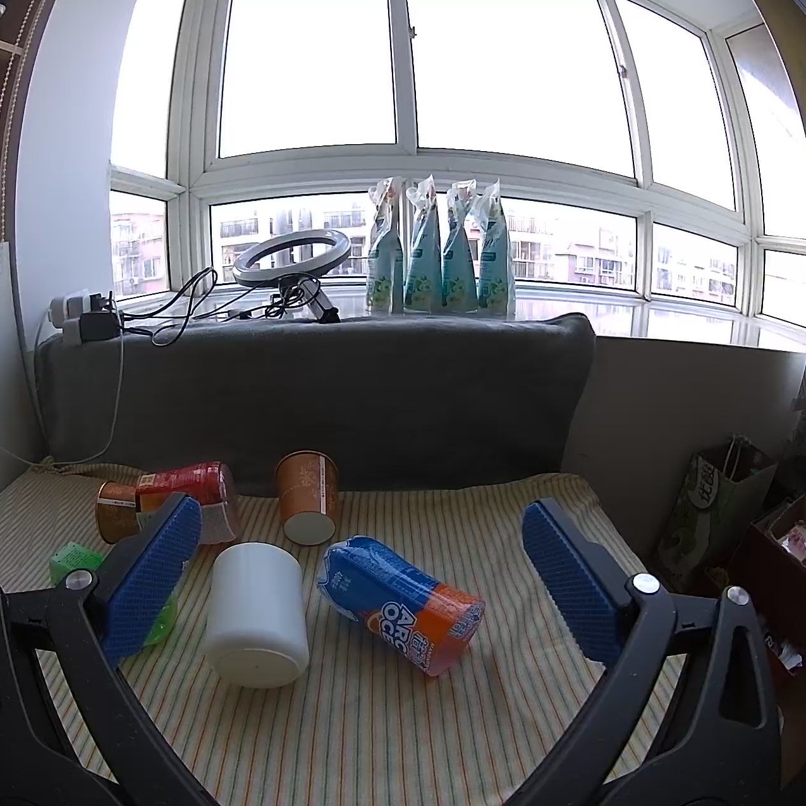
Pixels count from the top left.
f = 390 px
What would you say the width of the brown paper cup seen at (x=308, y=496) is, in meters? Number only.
0.059

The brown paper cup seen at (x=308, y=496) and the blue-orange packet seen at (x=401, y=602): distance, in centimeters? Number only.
15.8

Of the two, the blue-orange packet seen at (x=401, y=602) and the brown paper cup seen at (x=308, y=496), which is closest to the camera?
blue-orange packet

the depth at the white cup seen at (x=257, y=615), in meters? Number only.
0.209

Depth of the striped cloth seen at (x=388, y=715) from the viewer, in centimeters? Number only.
18.8

